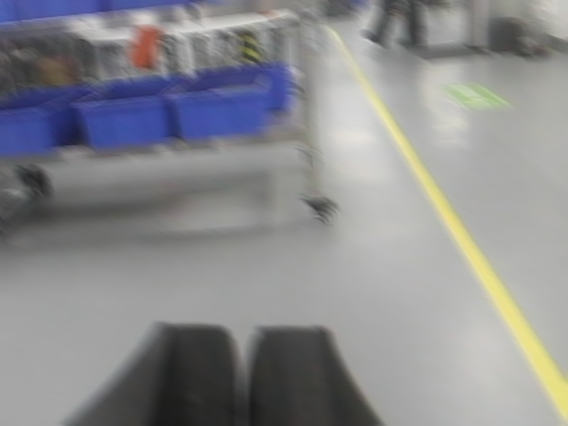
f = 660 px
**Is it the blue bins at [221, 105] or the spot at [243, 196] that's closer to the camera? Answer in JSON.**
{"answer": "blue bins at [221, 105]"}

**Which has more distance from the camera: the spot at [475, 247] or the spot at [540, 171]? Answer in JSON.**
{"answer": "spot at [540, 171]"}

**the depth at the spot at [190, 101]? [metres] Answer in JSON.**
{"answer_m": 2.43}

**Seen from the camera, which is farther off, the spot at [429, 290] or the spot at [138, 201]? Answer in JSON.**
{"answer": "spot at [138, 201]"}

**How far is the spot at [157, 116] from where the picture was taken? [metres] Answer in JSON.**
{"answer_m": 2.46}

